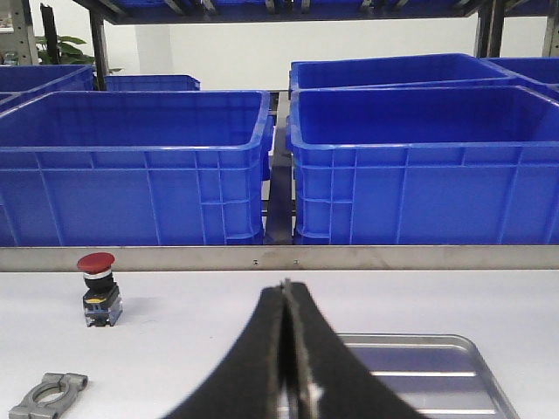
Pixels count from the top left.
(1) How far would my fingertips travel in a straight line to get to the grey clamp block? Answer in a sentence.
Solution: The gap between the jaw tips and the grey clamp block is about 0.349 m.
